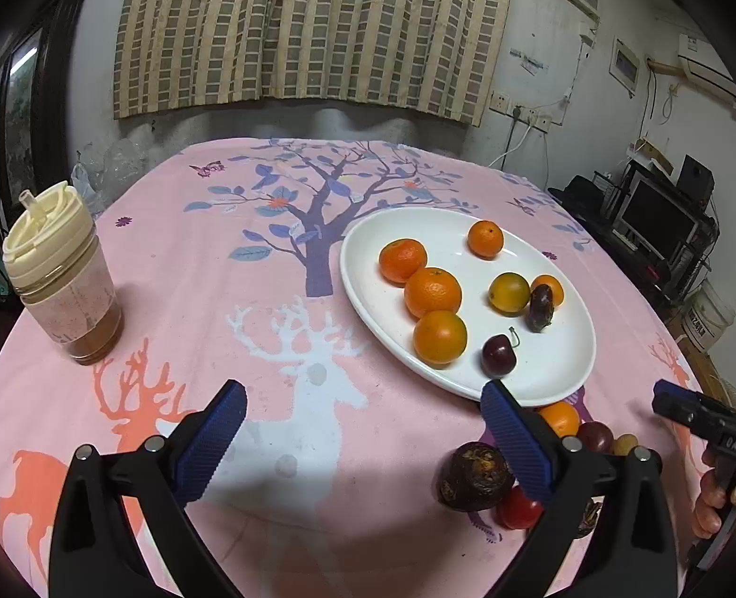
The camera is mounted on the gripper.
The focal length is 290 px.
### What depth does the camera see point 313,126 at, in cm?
~92 cm

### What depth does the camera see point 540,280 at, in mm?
~261 mm

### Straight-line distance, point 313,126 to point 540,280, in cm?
~98 cm

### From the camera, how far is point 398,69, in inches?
~31 in

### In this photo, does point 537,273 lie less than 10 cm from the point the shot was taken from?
nope

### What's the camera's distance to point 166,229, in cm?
~27 cm

